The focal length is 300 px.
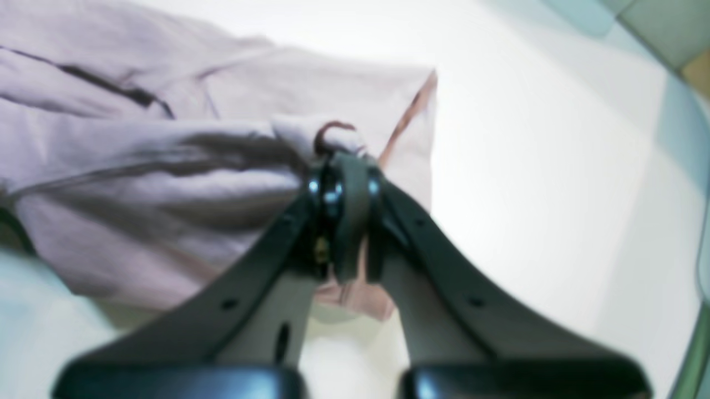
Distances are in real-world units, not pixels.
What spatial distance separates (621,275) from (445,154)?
0.202 metres

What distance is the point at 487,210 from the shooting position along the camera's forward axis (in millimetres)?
269

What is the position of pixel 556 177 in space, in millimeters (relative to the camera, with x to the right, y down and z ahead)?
(194, -22, 293)

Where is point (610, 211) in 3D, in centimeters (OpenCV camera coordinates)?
(25.1, 1.1, 29.7)

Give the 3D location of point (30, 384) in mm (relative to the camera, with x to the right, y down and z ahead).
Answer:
(-197, 112, 179)

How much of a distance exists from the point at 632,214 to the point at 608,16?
0.796 feet

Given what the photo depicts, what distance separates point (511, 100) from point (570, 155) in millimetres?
82

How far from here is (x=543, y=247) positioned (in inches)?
10.70

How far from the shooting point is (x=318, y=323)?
219mm

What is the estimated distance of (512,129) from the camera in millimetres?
296

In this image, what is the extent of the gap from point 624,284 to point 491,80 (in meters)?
0.231

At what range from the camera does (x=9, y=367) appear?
0.586 feet

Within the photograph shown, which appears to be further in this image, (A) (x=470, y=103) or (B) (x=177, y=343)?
(A) (x=470, y=103)

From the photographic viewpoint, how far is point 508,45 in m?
0.319

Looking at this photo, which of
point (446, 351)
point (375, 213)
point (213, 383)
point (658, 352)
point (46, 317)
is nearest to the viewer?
point (213, 383)

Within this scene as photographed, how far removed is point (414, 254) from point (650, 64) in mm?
479

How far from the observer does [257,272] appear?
68mm

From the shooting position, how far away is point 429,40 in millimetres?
299

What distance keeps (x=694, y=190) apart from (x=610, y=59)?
0.564ft

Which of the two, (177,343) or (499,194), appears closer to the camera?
(177,343)

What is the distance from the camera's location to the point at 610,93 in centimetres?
33.5

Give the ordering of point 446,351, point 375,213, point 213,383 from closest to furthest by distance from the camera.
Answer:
point 213,383 → point 446,351 → point 375,213

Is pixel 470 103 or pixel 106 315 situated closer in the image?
pixel 106 315
